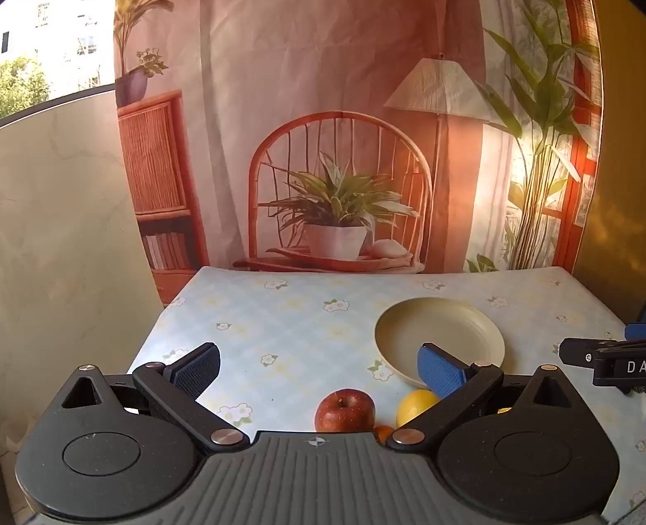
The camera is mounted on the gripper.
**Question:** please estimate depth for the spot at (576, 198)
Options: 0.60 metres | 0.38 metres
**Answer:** 0.60 metres

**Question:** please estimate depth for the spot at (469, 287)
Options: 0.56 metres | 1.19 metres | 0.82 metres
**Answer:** 0.56 metres

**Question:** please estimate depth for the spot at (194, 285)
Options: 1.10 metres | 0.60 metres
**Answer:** 0.60 metres

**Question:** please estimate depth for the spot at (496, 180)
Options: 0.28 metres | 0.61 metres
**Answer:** 0.61 metres

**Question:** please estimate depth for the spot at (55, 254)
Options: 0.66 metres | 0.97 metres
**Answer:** 0.66 metres

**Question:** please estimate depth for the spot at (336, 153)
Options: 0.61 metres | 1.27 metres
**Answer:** 0.61 metres

